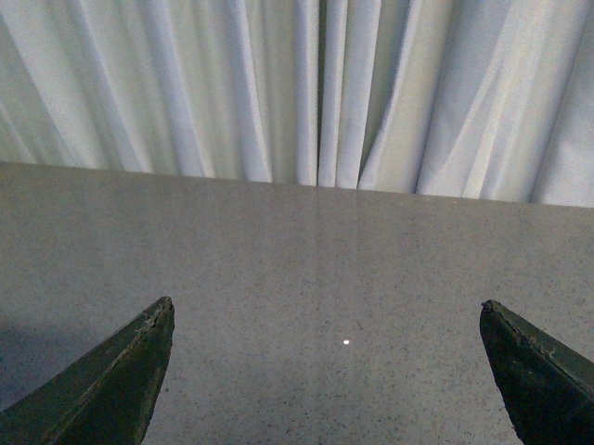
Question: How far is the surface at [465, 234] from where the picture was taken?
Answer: The surface at [465, 234] sits about 0.540 m away.

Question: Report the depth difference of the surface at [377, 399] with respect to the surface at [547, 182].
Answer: I'd say -0.258 m.

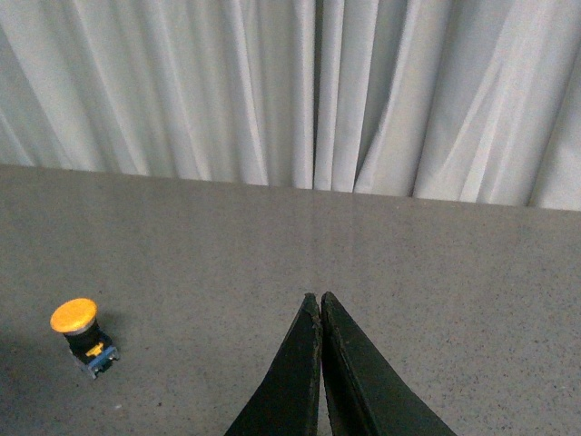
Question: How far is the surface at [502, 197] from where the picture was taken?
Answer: The surface at [502, 197] sits about 0.604 m away.

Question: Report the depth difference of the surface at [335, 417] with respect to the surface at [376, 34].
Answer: I'd say -0.417 m.

